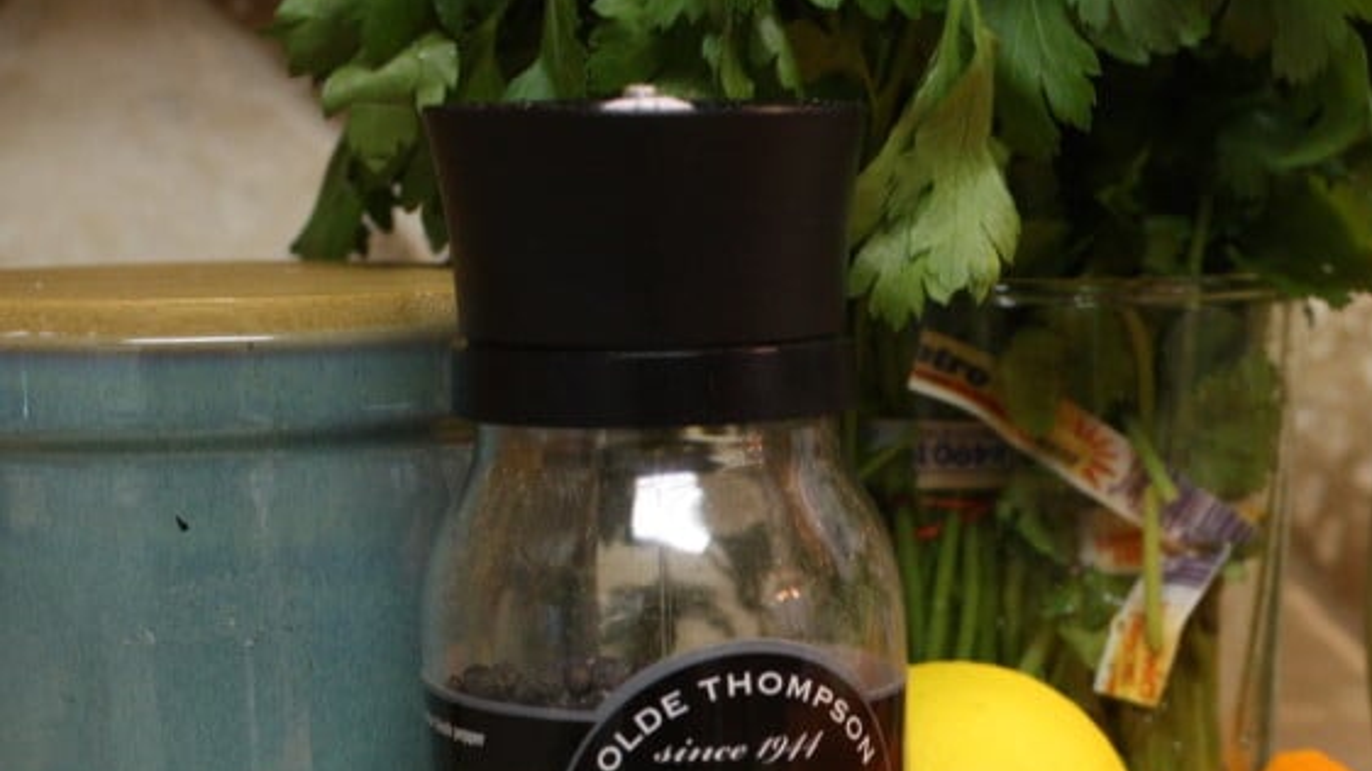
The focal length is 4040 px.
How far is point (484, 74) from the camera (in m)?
0.71
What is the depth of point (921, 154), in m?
0.68
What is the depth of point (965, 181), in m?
0.68
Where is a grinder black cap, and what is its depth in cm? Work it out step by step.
Position in the image: (645, 262)
Edges: (450, 252), (845, 267)
Size in the image = sqrt((845 - 450)^2 + (267 - 252)^2) = 395 px
True size: about 6.0 cm
Depth = focal length * true size / size in the image = 4040 * 6.0 / 395 = 61.4 cm
